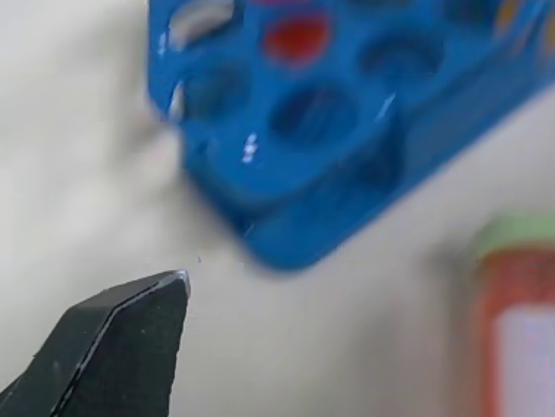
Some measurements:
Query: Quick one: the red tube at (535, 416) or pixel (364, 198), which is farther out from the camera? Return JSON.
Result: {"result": "pixel (364, 198)"}
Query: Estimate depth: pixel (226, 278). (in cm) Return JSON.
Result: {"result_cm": 20}
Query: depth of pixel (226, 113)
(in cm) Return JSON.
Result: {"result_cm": 19}
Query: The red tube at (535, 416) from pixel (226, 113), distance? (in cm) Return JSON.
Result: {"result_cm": 12}
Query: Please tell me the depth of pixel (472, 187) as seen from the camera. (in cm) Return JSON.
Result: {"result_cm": 20}
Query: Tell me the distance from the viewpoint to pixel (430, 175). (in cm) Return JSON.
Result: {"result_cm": 21}
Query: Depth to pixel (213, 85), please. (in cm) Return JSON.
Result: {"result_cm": 20}
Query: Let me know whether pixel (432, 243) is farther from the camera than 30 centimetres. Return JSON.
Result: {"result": false}
